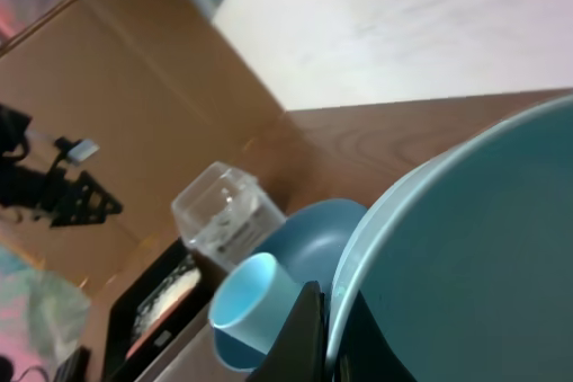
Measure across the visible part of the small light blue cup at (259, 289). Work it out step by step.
Actual span ≈ 7.2 cm
Edge pixels: (234, 337), (276, 259)
Span in the image = √((276 - 234)² + (337 - 259)²) = 89 px
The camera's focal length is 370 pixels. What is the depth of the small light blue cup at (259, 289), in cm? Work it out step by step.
Distance = focal length × actual span / span in the image = 370 × 7.2 / 89 = 29.9 cm
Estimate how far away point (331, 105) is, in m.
0.901
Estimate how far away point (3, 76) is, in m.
0.918
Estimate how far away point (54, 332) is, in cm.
101.1
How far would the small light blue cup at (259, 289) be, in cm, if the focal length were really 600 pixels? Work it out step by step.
Distance = focal length × actual span / span in the image = 600 × 7.2 / 89 = 48.5 cm
